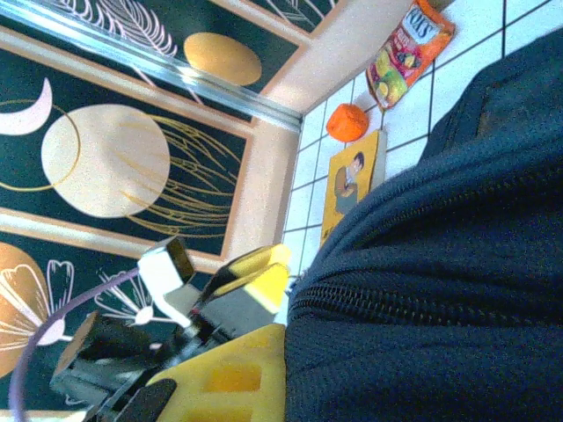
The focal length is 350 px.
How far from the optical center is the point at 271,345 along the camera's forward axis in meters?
0.077

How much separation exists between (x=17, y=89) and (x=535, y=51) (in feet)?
2.777

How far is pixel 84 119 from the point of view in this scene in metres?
0.730

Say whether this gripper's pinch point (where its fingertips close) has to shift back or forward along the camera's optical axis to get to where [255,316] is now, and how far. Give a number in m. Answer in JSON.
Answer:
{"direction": "forward", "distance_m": 0.187}

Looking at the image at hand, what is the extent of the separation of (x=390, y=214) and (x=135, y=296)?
2.443 feet

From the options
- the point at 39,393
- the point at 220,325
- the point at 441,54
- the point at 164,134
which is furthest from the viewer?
the point at 164,134

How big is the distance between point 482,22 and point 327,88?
1.305 feet

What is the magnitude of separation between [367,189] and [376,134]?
0.303 ft

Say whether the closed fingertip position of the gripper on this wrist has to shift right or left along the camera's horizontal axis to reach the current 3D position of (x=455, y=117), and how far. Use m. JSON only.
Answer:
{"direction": "right", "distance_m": 0.182}

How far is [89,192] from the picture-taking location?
71.7cm

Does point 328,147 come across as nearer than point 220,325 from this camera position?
No

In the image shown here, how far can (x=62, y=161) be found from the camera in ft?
2.303

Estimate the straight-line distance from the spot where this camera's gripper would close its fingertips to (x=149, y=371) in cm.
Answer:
27.7

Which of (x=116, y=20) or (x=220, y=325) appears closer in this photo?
(x=220, y=325)

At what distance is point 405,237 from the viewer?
88mm

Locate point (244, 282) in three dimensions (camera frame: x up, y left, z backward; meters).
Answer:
(-0.056, 0.030, -0.286)

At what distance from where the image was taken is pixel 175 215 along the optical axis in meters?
0.790

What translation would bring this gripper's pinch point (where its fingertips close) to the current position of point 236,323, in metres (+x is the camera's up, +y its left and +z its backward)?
(-0.055, 0.039, -0.189)

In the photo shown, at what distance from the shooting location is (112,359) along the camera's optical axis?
11.87 inches

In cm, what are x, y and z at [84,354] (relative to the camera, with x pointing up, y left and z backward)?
(-11.8, 16.6, -28.9)

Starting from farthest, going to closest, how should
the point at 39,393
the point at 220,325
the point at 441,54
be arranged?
1. the point at 39,393
2. the point at 441,54
3. the point at 220,325

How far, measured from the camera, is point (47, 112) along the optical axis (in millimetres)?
701

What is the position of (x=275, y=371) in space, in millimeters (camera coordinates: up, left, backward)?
(-30, 1, -66)

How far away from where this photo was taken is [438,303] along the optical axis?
6.6 cm

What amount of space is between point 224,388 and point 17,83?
2.795 ft

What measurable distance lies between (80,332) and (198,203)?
51.9 centimetres
